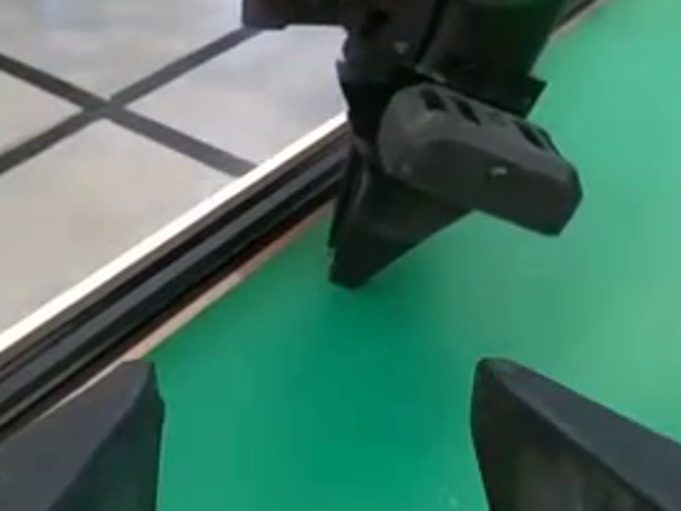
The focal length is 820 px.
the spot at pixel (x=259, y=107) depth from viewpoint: 2012 mm
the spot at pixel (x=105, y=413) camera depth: 85 mm
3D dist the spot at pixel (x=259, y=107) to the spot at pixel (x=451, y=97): 1791 mm
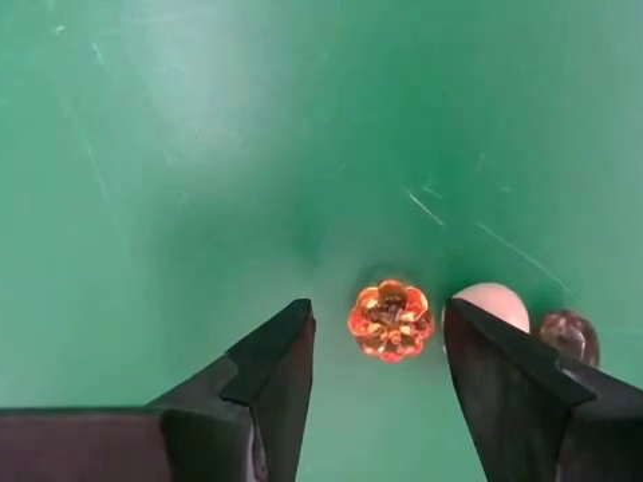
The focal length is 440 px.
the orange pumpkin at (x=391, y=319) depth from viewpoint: 123 mm
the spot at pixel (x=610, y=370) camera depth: 136 mm
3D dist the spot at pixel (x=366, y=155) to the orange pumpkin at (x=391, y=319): 46 mm
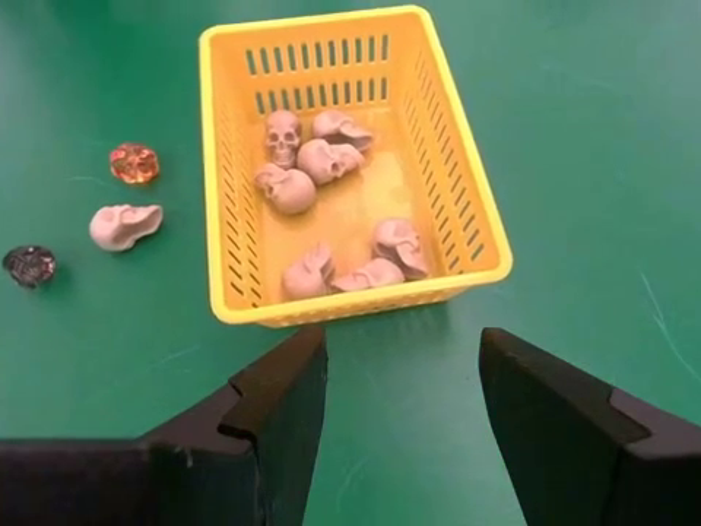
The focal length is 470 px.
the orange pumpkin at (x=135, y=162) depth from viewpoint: 254 mm
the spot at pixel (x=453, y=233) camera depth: 217 mm
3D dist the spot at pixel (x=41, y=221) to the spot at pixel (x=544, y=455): 276 mm
